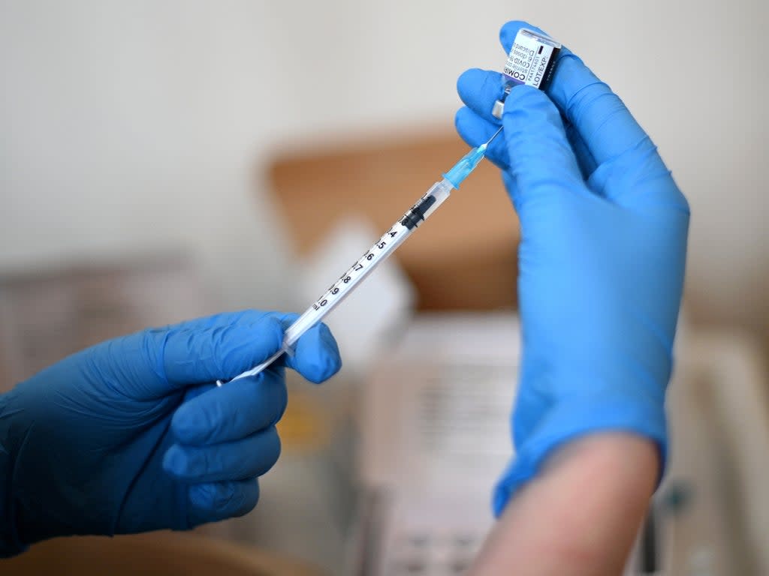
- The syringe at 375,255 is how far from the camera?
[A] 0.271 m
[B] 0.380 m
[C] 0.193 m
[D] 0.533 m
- [B]
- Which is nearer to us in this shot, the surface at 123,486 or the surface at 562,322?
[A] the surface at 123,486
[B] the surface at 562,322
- [B]
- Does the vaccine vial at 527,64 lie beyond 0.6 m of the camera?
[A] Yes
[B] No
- [B]
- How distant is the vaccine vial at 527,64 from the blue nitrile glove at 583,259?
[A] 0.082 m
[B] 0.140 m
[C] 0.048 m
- [A]
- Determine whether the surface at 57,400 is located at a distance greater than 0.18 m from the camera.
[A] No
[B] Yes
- [B]
